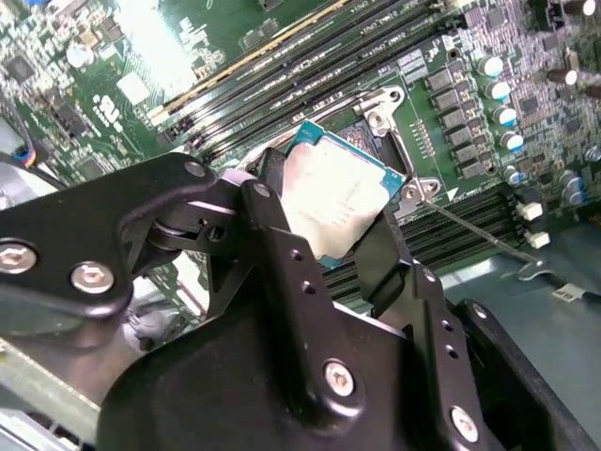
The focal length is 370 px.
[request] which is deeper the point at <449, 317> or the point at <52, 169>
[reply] the point at <52, 169>
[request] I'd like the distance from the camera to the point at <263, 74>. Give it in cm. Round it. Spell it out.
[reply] eighteen centimetres
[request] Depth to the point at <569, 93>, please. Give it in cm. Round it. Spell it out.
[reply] eighteen centimetres
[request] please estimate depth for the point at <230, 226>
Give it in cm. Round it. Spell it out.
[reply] eleven centimetres
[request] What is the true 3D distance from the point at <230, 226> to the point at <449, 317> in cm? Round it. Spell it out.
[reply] seven centimetres
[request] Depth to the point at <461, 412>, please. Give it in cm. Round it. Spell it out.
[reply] seven centimetres
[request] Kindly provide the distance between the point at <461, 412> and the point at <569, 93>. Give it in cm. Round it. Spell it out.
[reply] eighteen centimetres
